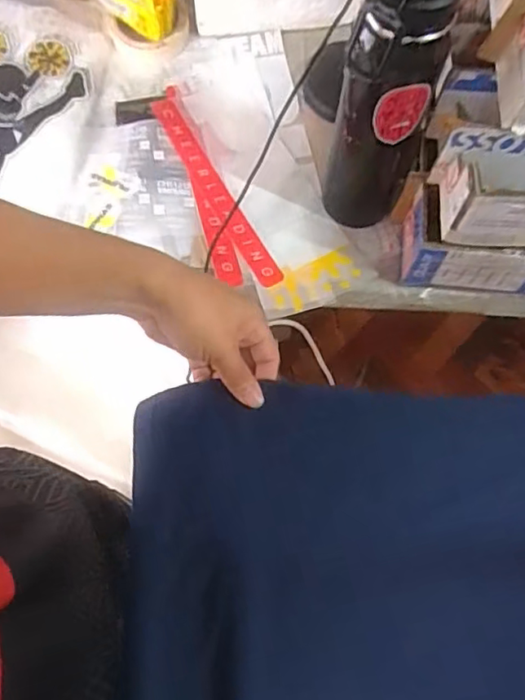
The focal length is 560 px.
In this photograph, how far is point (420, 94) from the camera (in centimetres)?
51.8

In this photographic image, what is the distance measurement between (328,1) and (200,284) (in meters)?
0.511

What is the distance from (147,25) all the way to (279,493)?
609mm

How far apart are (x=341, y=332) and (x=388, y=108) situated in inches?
39.03

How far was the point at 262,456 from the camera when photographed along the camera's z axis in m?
0.437

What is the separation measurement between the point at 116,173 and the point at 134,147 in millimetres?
38

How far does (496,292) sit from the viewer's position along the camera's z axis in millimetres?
641

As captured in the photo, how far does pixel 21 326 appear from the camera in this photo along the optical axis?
1011 millimetres

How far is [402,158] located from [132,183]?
0.300m

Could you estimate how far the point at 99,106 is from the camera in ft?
2.443

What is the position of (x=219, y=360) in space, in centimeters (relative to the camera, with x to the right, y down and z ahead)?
(-3.2, 1.6, 43.1)

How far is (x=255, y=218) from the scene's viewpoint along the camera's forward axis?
26.70 inches

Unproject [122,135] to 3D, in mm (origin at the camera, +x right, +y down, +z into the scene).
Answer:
(-165, -234, 724)

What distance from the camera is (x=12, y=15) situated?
78.5cm

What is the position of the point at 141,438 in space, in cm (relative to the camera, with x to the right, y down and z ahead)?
(-9.8, 7.8, 44.7)

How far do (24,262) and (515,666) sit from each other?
1.549 feet

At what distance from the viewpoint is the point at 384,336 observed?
1.520 m

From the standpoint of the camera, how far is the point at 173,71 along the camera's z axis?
0.774 meters

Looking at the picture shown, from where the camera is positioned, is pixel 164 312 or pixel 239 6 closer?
pixel 164 312
